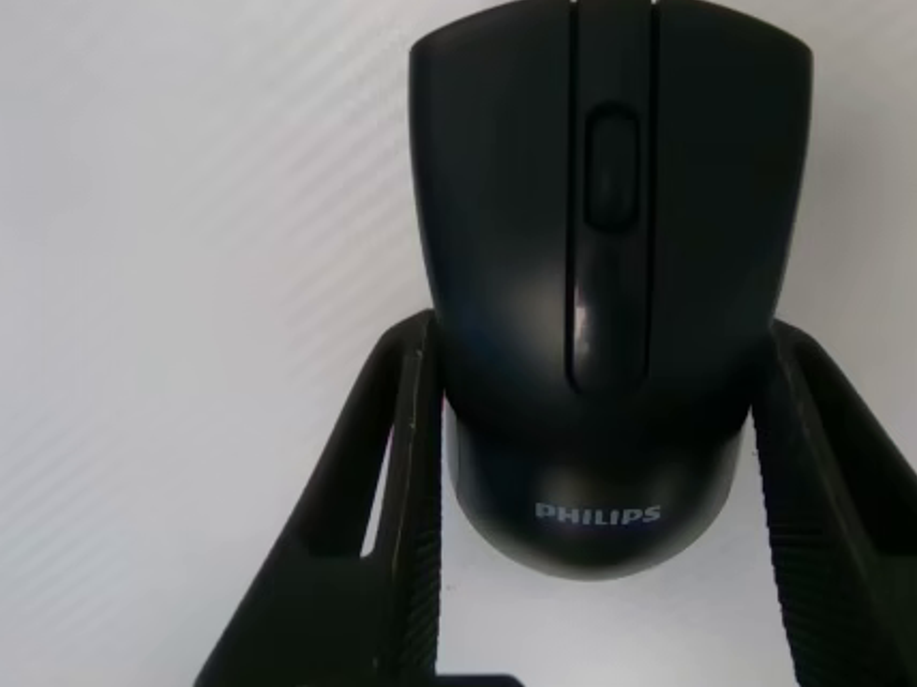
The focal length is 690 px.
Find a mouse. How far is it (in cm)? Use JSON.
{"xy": [613, 101], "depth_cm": 9.1}
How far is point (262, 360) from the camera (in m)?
0.16
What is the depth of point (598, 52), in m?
0.09
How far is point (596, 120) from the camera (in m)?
0.09
